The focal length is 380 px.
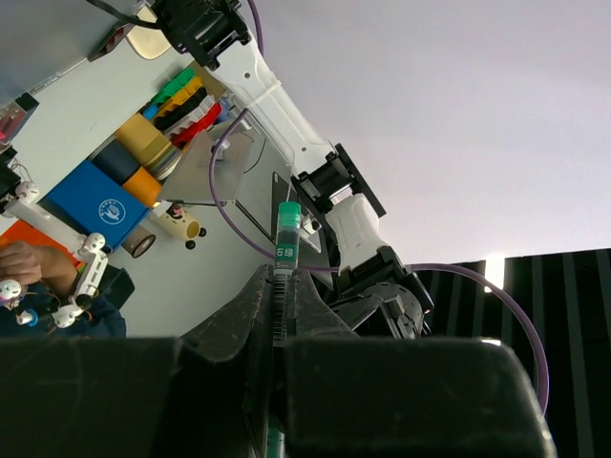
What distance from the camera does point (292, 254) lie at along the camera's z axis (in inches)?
5.54

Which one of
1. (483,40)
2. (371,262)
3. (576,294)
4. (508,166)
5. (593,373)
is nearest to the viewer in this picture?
(371,262)

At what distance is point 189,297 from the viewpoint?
2.882m

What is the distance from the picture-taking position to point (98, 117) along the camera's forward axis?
7.728 feet

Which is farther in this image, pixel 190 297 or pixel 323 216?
pixel 190 297

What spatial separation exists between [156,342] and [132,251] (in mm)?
2593

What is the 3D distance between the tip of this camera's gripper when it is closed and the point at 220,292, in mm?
3042

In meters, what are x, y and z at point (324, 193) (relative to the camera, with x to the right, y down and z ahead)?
(0.036, -0.056, 0.531)

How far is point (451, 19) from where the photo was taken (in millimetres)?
592

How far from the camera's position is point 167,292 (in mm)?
2746

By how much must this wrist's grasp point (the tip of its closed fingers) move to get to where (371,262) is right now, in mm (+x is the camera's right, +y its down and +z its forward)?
(78, 13, 219)

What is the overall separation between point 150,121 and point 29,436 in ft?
10.089

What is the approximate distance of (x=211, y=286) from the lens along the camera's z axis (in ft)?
9.922

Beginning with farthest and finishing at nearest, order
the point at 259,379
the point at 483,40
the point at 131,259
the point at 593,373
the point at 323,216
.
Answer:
the point at 131,259, the point at 593,373, the point at 483,40, the point at 323,216, the point at 259,379

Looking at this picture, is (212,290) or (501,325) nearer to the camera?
(501,325)

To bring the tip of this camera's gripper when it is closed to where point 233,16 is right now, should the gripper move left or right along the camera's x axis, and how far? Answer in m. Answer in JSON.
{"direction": "left", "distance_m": 0.064}

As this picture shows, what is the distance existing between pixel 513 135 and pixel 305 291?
725 millimetres

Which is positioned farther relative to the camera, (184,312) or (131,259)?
(184,312)

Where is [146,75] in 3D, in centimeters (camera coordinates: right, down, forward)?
(-105.8, -109.4, 259.2)

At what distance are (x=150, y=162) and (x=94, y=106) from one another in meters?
0.473

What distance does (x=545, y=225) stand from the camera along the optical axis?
0.803 meters

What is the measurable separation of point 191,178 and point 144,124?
1947mm

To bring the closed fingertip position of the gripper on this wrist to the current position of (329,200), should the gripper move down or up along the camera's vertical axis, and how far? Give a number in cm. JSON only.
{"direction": "up", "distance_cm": 6.3}

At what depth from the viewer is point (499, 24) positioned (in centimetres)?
57.5

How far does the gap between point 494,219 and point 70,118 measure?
93.47 inches

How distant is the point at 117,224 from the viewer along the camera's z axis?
230.9cm

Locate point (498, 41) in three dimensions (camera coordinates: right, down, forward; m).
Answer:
(0.320, -0.305, 0.591)
